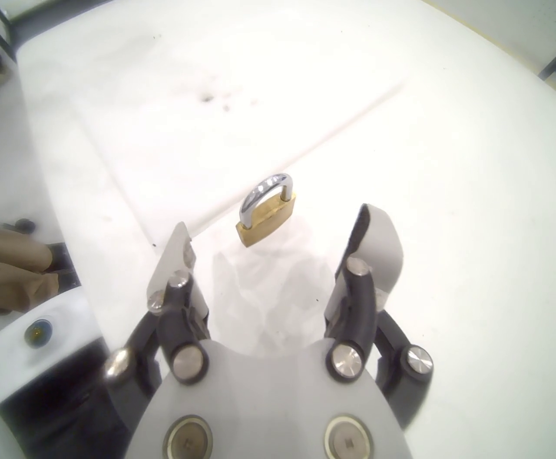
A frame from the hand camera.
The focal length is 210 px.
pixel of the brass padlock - <266, 213>
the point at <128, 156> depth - 18.5cm
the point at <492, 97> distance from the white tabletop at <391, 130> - 15.7cm
